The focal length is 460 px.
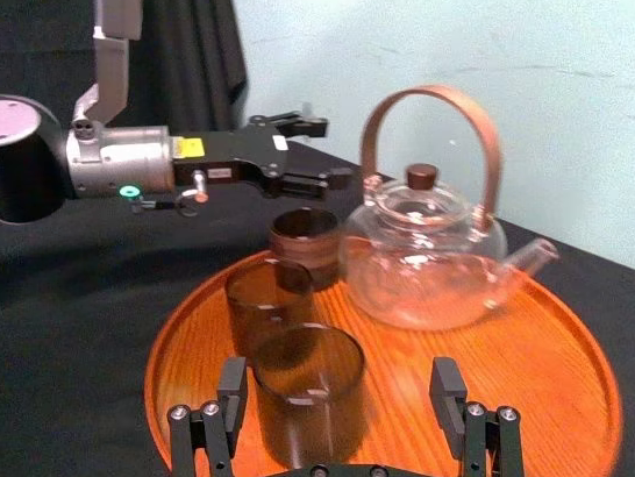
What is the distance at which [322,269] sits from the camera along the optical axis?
0.429 meters

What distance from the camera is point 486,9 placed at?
1.709 ft

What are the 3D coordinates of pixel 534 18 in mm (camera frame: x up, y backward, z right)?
(236, -480, 232)

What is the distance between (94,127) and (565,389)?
39.6cm

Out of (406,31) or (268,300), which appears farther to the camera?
(406,31)

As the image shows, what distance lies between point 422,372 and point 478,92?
381 millimetres

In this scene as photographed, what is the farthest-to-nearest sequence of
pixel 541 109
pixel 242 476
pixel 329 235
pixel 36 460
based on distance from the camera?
pixel 541 109 → pixel 329 235 → pixel 36 460 → pixel 242 476

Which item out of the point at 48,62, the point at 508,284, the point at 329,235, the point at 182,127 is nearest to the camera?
the point at 508,284

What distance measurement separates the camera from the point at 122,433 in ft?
1.009

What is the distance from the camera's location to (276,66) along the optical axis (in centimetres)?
93.2

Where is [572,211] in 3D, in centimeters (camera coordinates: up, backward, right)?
(3.1, -51.0, 28.8)

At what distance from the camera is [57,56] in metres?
0.909

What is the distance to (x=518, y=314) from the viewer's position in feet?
1.278

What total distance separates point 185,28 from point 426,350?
899mm

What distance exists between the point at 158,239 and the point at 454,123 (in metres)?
0.411

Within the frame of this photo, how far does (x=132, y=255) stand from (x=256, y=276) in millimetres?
221

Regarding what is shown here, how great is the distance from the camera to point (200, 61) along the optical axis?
1.022 metres

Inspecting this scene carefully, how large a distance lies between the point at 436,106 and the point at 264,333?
431mm

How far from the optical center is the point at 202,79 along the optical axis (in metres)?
1.037

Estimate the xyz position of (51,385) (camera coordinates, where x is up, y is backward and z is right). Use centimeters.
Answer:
(-11.3, -35.2, -20.4)

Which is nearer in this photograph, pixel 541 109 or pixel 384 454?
pixel 384 454

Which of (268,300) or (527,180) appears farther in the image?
(527,180)

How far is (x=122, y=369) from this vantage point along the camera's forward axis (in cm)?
36.4
